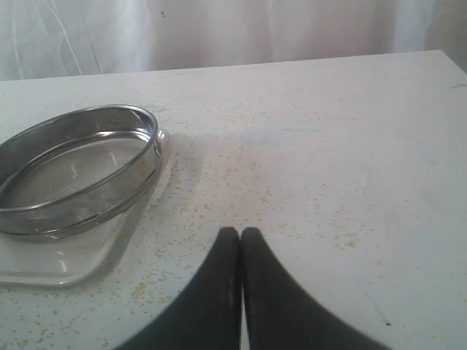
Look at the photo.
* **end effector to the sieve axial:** 337mm
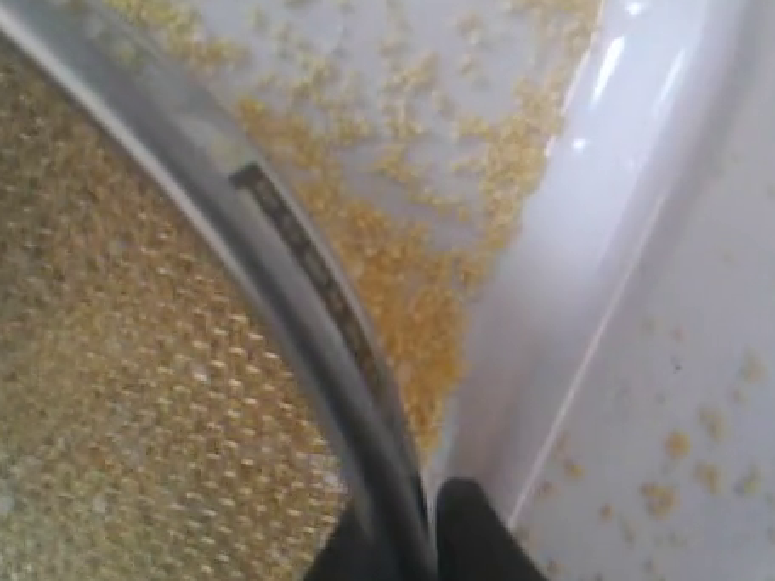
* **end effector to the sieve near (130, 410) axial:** 13mm
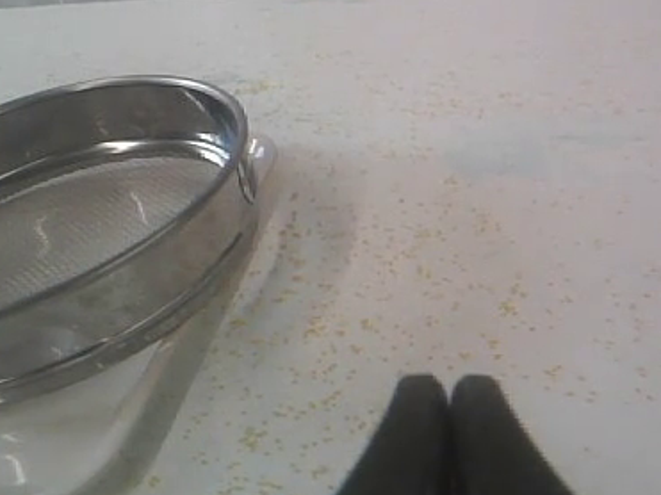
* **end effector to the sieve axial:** 337mm
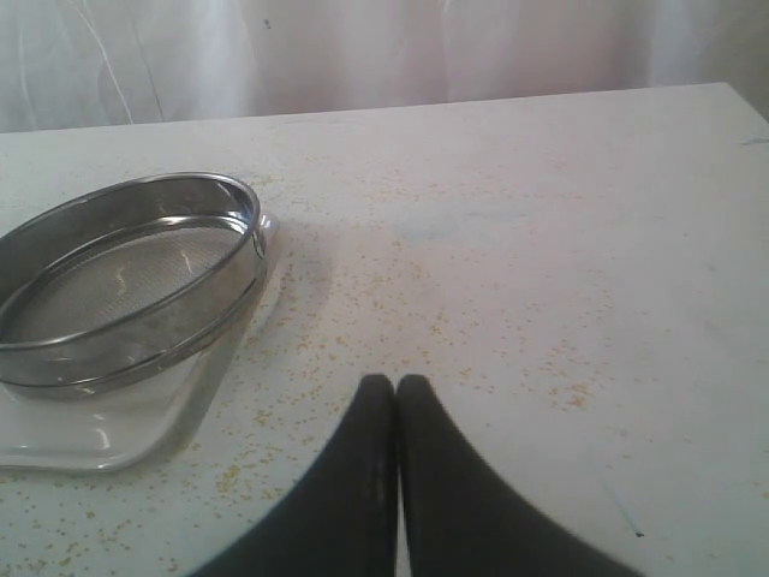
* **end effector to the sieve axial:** 336mm
